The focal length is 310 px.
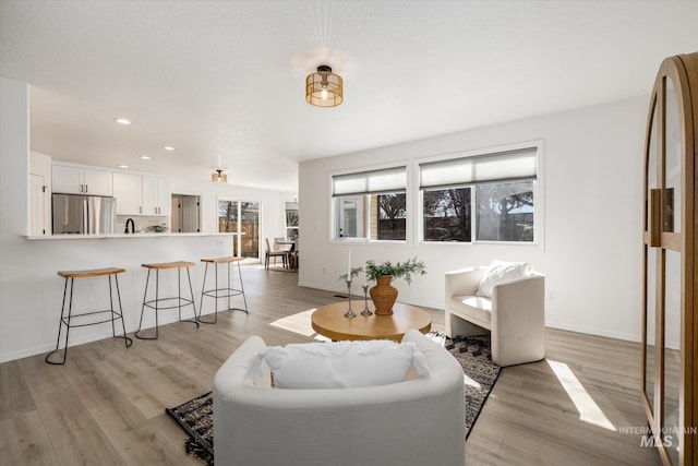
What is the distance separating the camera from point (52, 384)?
91.2 inches

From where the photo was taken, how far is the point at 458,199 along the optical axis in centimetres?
445

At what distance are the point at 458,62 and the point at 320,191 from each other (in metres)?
3.78

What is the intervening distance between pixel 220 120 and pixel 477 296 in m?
3.61

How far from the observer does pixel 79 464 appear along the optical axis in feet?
5.04

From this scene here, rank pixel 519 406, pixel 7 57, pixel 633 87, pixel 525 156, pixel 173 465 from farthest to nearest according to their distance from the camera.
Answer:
pixel 525 156
pixel 633 87
pixel 7 57
pixel 519 406
pixel 173 465

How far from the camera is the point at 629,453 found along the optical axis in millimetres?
1599

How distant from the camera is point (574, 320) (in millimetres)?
3535

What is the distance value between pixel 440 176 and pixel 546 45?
232 cm

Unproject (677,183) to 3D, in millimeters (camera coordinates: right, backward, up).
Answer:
(1224, -1161, 183)

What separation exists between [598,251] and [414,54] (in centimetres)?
289

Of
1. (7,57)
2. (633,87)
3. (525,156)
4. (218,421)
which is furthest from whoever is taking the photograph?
(525,156)

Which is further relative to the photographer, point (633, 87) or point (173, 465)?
point (633, 87)

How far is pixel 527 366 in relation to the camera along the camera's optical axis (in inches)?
104

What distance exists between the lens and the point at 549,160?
3.66 meters

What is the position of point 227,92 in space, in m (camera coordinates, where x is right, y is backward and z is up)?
(-1.20, -3.07, 1.38)

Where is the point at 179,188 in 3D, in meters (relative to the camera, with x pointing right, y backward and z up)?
(-4.46, -8.21, 1.18)

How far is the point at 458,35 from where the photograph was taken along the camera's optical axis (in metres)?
2.18

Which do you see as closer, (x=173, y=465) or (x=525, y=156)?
(x=173, y=465)

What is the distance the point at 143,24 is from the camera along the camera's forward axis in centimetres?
206

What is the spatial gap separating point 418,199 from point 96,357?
4185 millimetres

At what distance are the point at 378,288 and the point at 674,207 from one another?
167cm

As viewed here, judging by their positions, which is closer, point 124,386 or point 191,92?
point 124,386
